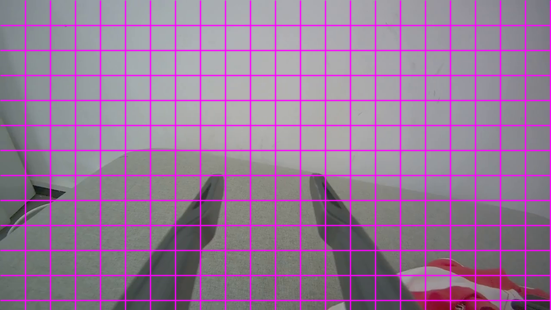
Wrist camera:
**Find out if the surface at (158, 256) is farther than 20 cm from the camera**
nope

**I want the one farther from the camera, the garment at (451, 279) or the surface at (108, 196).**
the surface at (108, 196)

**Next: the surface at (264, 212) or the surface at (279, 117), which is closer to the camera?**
the surface at (264, 212)

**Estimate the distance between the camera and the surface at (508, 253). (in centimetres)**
30.6 cm

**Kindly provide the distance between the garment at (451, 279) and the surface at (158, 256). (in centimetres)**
28.6 cm

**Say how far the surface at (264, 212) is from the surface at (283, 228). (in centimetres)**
3.7 cm

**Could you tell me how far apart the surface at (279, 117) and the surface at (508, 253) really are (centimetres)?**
50.0 cm

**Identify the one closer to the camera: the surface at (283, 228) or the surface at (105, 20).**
the surface at (283, 228)

